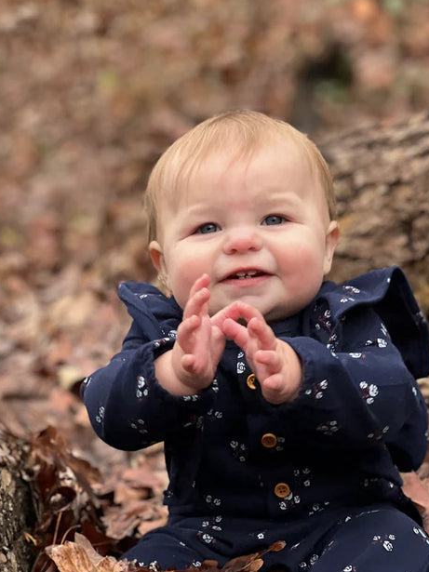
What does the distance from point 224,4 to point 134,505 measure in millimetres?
7194

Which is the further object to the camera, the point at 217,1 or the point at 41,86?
the point at 217,1

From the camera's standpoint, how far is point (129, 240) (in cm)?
691

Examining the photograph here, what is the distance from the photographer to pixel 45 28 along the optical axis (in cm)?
736

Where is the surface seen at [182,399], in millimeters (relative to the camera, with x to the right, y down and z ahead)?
(-83, 298, 2456)

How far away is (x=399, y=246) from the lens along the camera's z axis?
14.8 feet

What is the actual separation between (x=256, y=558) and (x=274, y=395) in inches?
20.9

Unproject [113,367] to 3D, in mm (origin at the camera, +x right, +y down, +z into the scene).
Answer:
(-271, 221, 2533)

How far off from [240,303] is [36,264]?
17.5 feet

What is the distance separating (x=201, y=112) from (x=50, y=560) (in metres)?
6.17

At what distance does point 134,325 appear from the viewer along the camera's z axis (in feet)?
8.96

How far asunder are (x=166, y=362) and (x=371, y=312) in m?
0.64

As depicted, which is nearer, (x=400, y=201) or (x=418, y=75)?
(x=400, y=201)

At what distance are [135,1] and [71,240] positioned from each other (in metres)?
2.27

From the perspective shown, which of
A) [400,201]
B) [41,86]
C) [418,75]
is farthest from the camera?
[418,75]

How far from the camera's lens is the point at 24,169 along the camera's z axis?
8524 millimetres

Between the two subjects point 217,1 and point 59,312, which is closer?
point 59,312

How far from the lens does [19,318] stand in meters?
6.43

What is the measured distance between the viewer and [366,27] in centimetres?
1055

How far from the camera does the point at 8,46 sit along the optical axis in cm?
751

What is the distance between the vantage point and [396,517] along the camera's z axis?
258 cm

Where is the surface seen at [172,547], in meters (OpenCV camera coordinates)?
(-0.12, 0.74, 2.67)

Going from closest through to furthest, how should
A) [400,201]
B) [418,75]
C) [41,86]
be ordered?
[400,201]
[41,86]
[418,75]
